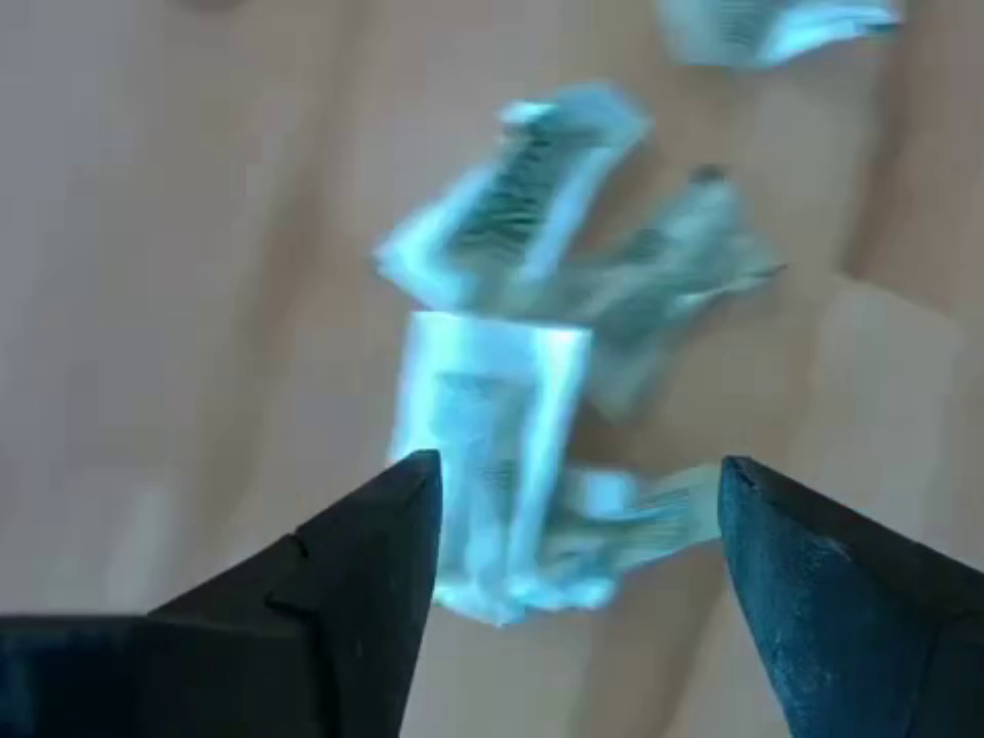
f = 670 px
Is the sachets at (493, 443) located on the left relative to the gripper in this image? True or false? true
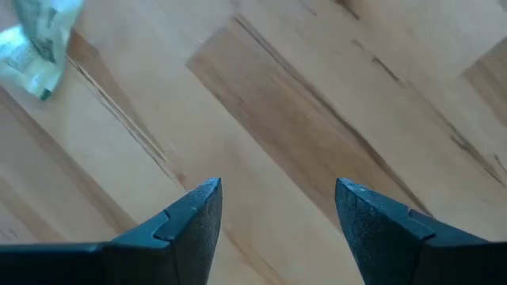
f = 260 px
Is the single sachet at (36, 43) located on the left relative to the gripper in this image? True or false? true
